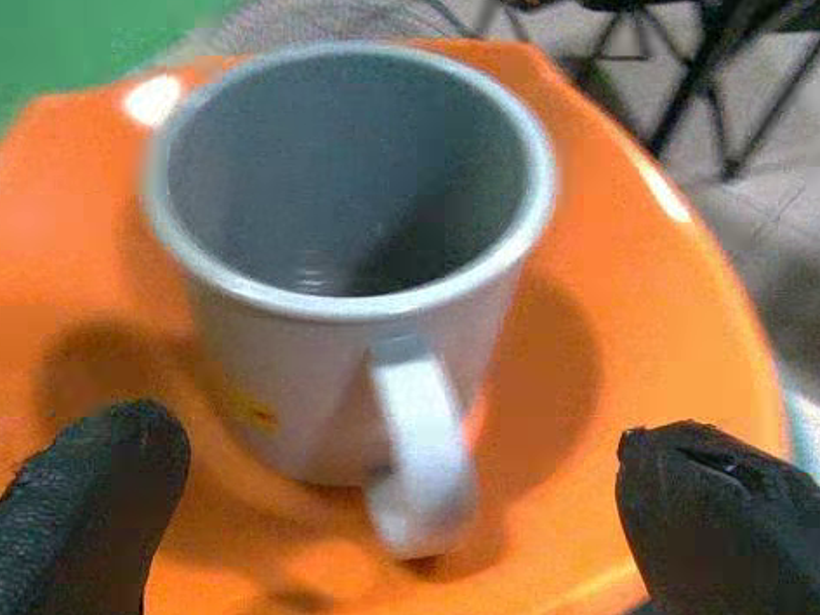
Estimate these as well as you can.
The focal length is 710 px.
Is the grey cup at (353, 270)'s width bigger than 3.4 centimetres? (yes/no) Yes
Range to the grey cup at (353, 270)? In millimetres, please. The grey cup at (353, 270) is at a depth of 202 millimetres.
